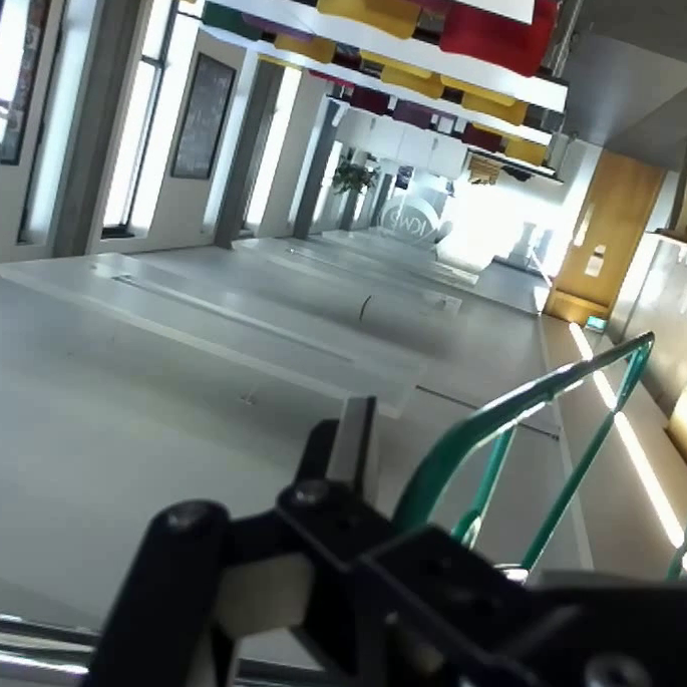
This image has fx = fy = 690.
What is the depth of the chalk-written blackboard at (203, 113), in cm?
646.7
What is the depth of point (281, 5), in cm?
347.5
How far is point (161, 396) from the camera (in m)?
3.703
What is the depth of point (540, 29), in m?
2.871
